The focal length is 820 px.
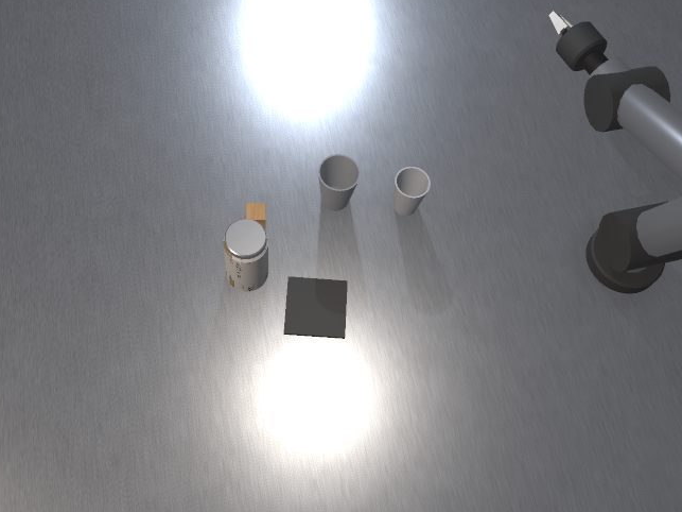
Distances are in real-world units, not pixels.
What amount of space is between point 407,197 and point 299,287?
0.25m

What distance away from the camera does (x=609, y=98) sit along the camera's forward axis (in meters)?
1.49

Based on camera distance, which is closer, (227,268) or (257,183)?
(227,268)

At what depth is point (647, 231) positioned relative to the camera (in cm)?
137.2

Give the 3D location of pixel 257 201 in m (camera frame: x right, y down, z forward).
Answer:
(-0.158, -0.103, 1.539)

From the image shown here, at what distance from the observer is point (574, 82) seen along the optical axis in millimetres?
1720

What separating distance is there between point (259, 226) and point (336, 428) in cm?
36.0

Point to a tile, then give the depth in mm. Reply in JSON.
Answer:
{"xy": [315, 307], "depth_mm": 1454}

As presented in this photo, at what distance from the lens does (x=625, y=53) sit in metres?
1.76

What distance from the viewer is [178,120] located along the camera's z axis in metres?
1.60

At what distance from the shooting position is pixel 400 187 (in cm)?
153.9

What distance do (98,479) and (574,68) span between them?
1141 mm

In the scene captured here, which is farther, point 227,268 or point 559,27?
point 559,27

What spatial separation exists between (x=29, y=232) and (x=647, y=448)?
114.9cm

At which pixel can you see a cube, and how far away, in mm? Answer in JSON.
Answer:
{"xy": [257, 212], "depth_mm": 1490}

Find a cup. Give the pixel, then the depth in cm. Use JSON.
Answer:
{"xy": [337, 177], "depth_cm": 153.9}

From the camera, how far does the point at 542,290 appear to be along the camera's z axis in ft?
4.96

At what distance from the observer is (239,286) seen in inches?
56.66

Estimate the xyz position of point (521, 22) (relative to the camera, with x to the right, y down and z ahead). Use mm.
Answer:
(393, -508, 1775)
